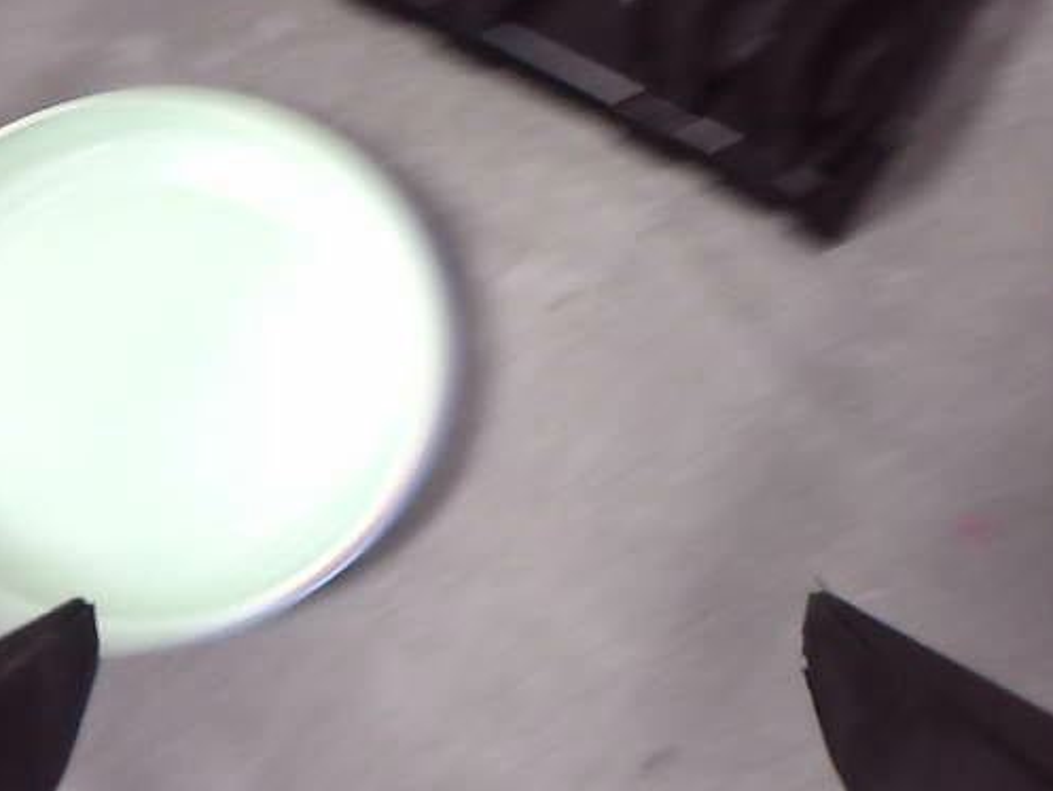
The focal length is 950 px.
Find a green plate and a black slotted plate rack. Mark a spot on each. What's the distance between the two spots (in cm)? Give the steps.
Green plate: pixel (147, 361), depth ≈ 36.1 cm
Black slotted plate rack: pixel (647, 20), depth ≈ 37.2 cm
Offset across the image ≈ 23.2 cm
Depth offset = 37.2 − 36.1 = 1.1 cm
Straight-line distance = √(offset across the image² + depth offset²) = √(23.2² + 1.1²) = 23.2 cm
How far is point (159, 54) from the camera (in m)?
0.41
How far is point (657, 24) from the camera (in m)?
0.37
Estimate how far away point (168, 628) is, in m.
0.32
